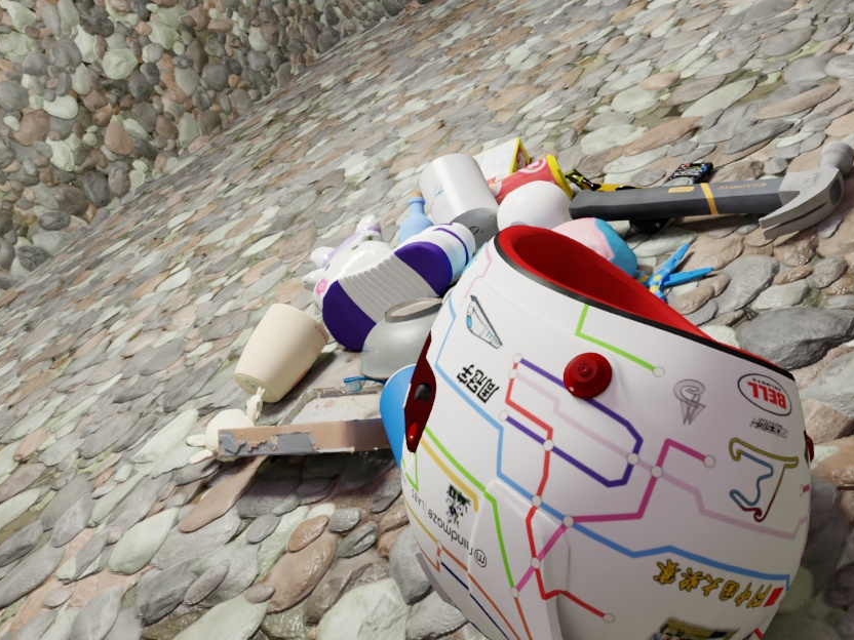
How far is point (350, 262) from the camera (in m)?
1.26
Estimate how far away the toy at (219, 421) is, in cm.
109.3
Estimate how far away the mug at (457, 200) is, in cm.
121.4
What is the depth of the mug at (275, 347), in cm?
118.8
